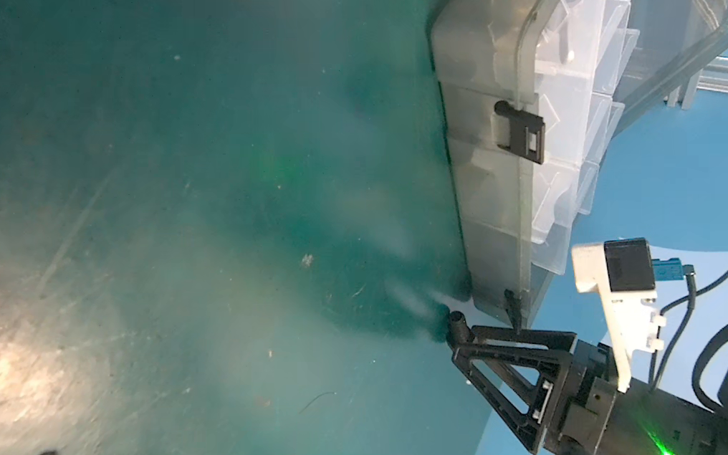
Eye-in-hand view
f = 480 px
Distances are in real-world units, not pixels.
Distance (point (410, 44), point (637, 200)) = 65.1 cm.
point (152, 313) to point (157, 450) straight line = 5.3 cm.
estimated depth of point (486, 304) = 42.1 cm.
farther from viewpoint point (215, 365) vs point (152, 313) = Point (215, 365).
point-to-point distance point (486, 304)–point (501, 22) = 26.3 cm.
